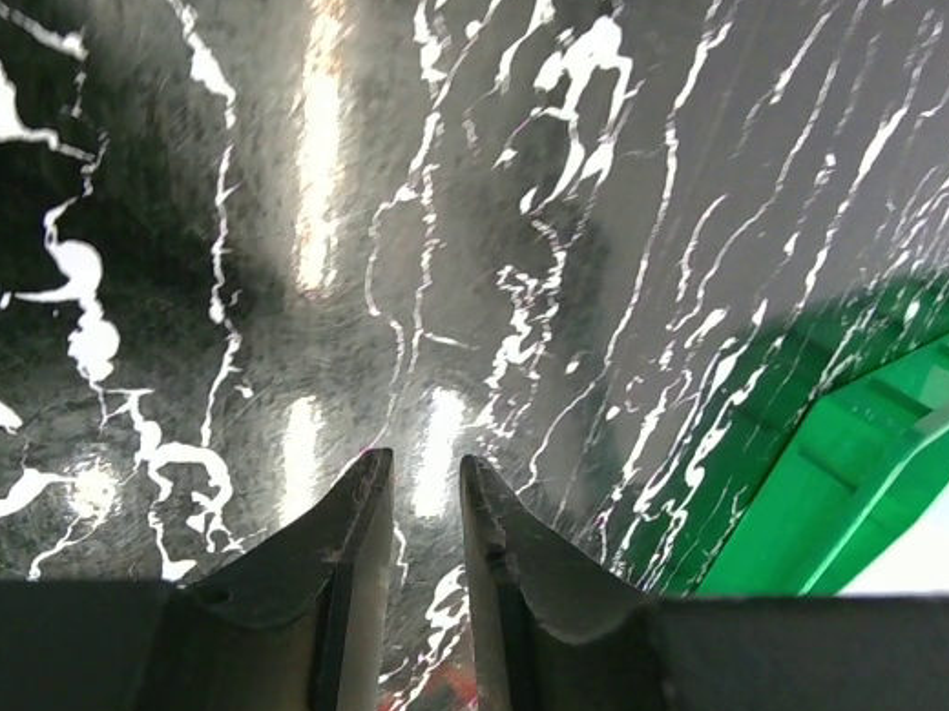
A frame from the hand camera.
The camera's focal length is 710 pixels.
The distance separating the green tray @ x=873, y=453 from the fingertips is 37 cm.
